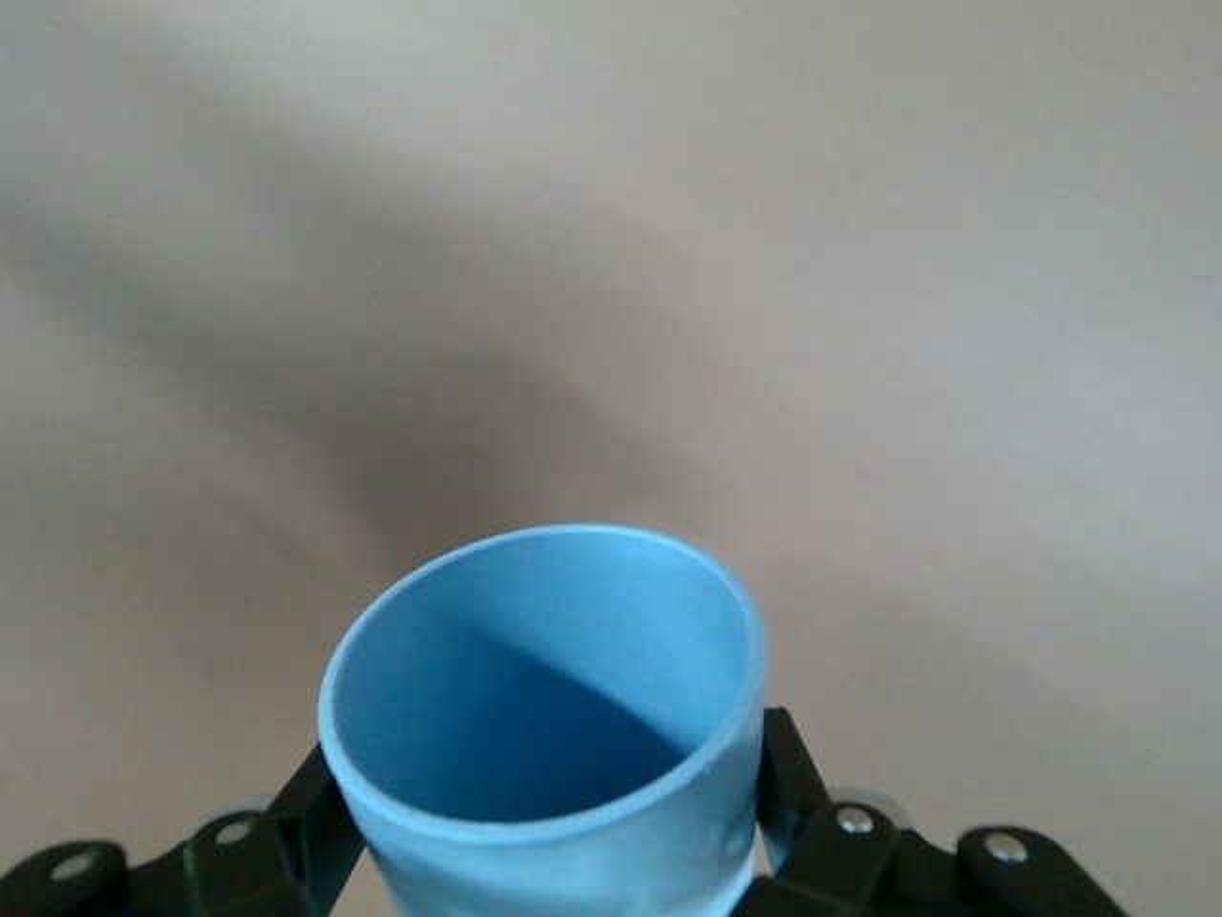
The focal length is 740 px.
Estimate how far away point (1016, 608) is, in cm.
29.8
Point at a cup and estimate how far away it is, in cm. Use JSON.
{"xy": [541, 707], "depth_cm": 17.3}
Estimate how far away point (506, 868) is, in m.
0.102
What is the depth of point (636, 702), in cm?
17.0
